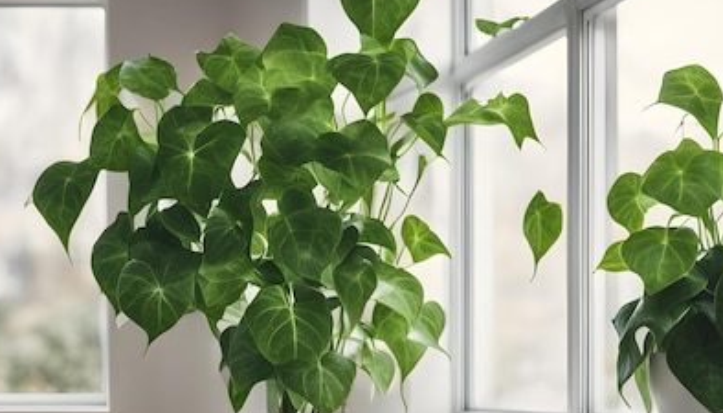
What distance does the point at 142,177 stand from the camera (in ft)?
9.80

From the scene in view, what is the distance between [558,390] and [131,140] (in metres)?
1.09

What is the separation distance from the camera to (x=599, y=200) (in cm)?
290

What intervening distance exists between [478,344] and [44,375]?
1991mm

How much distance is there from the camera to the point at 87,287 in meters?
4.97

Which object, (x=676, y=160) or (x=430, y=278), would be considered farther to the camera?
(x=430, y=278)

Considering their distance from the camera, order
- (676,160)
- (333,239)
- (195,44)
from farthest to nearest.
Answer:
1. (195,44)
2. (333,239)
3. (676,160)

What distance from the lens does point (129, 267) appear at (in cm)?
294

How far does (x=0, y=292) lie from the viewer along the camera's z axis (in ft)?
16.3

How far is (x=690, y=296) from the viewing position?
2018 millimetres

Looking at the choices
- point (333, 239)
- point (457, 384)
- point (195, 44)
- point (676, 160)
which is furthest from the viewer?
point (195, 44)

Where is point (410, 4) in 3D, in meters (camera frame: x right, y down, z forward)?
(0.10, -0.43, 3.02)

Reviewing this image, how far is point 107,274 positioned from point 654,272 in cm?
140

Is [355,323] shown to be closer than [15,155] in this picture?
Yes

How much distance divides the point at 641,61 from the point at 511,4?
719 mm

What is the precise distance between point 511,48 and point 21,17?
2.36m

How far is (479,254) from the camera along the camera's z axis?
11.8ft

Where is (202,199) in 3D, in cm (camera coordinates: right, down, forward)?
(-33, -2, 293)

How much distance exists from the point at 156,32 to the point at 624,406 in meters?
2.65

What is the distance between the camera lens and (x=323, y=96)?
3.02 metres

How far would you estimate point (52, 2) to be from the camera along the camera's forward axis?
5.01 meters

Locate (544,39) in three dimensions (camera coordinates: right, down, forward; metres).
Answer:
(0.41, -0.37, 3.17)

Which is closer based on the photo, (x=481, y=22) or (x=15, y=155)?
(x=481, y=22)
